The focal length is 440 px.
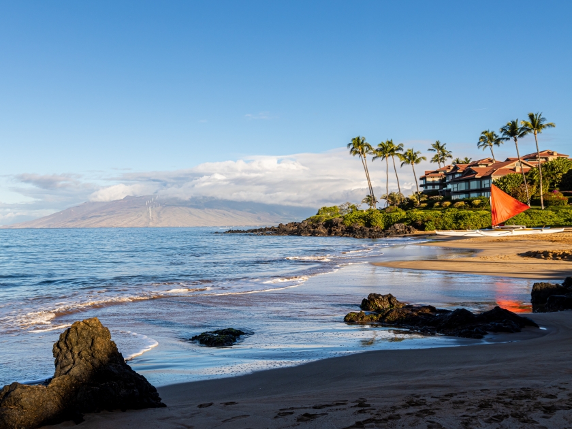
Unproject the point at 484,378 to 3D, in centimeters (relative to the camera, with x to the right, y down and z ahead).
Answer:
(225, 186, 500)

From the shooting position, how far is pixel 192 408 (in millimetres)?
4566

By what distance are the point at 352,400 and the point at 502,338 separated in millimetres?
4790

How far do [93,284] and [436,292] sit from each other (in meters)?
15.5

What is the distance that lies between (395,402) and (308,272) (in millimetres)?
20515

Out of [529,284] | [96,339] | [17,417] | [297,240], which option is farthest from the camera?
[297,240]

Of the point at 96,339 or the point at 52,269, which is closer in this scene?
the point at 96,339

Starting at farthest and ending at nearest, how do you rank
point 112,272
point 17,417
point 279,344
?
point 112,272
point 279,344
point 17,417

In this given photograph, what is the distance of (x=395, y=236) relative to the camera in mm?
71562

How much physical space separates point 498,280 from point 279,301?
9180 mm

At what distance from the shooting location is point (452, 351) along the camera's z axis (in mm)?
6949

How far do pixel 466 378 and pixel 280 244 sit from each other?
56.8 m

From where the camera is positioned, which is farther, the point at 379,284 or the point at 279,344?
the point at 379,284

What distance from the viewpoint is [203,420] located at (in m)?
4.14

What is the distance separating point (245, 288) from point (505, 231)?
37.1m

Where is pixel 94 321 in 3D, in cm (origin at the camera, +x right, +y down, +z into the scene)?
(-213, 120, 493)

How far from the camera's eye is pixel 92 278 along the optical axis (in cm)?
2373

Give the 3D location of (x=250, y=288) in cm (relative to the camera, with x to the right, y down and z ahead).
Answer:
(-149, 309, 1848)

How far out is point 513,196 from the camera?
76875 millimetres

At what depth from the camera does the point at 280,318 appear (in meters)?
11.4

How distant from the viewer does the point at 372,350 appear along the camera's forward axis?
24.2 ft

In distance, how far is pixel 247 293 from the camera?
55.6 ft

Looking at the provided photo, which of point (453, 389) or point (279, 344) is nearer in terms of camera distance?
point (453, 389)
